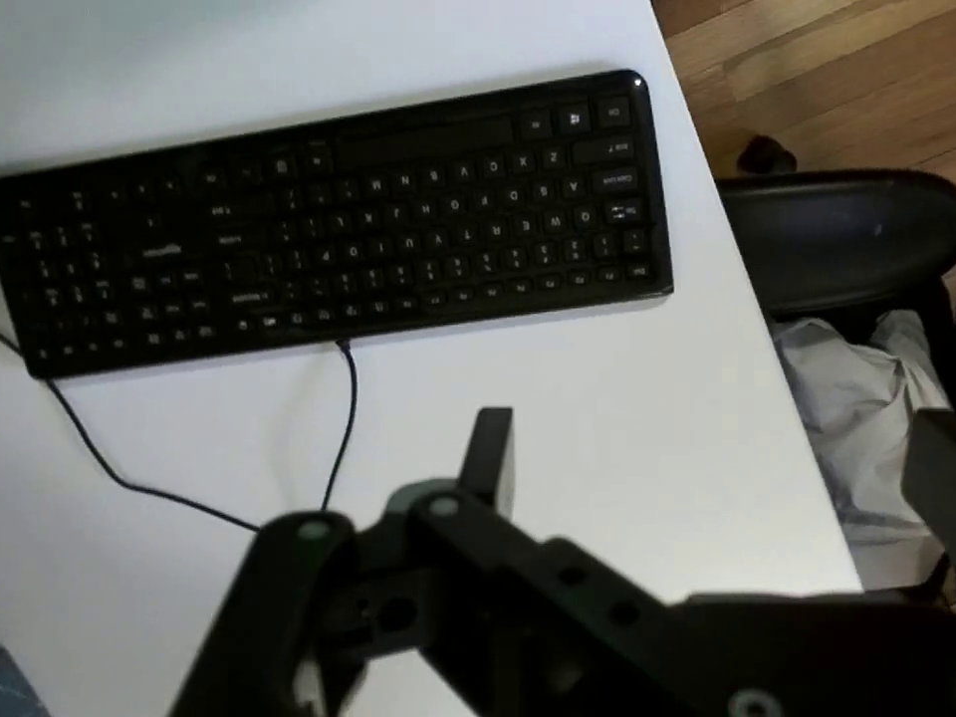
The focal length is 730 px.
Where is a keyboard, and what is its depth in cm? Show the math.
Location: (458, 210)
Edges: (310, 124), (341, 338)
Size in the image = √((341 - 310)² + (338 - 124)²) = 216 px
Physical size ≈ 13.6 cm
Depth = focal length × physical size / size in the image = 730 × 13.6 / 216 = 46.0 cm
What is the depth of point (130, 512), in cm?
54.9
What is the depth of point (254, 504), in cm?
53.8
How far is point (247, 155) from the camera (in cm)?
46.5
